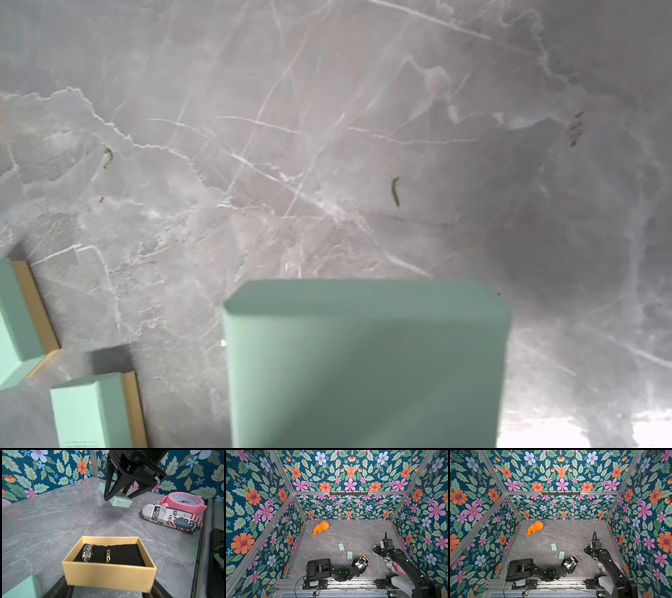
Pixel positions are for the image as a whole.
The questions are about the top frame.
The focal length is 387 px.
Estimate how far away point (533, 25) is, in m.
0.15
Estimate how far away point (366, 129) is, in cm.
18.6
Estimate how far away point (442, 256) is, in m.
0.17
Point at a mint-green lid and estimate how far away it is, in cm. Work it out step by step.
Position in the image: (368, 432)
Opposite edges: (232, 441), (496, 441)
Size in the image = 496 - 232 = 264 px
Real size ≈ 4.9 cm
Depth = focal length * real size / size in the image = 387 * 4.9 / 264 = 7.2 cm
